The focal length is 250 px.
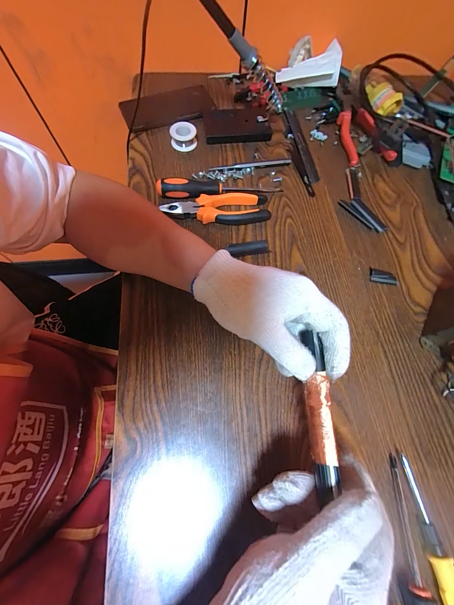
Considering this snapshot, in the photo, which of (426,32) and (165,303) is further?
(426,32)

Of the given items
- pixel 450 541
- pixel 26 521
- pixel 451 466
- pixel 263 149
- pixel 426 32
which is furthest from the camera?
pixel 426 32

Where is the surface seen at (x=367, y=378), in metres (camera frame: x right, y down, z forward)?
(0.169, 0.092, 0.296)

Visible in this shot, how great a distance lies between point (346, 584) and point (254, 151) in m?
0.52

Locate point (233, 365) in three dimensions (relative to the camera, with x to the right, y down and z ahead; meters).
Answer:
(0.007, 0.076, 0.295)

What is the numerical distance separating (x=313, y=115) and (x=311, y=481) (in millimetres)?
567

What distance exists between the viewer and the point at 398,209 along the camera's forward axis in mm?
396

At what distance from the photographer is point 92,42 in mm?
446

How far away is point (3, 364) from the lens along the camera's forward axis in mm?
239

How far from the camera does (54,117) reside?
555 millimetres

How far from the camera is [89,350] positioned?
0.48m

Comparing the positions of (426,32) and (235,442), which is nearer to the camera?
(235,442)

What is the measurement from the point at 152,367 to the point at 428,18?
769 millimetres

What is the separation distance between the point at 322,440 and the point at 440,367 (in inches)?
8.66

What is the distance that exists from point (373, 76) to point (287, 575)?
655mm

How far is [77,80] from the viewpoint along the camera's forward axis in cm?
50.1

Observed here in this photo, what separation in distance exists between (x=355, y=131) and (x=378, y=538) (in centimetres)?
55.7

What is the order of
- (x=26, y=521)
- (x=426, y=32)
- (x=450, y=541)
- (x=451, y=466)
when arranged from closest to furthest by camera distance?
(x=450, y=541) < (x=451, y=466) < (x=26, y=521) < (x=426, y=32)

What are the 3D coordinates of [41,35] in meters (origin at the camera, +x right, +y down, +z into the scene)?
(-0.334, -0.482, 0.443)

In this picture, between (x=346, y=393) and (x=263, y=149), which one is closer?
(x=346, y=393)

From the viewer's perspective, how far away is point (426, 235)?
378mm

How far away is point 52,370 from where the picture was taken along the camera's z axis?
388 mm

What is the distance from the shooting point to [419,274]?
349mm
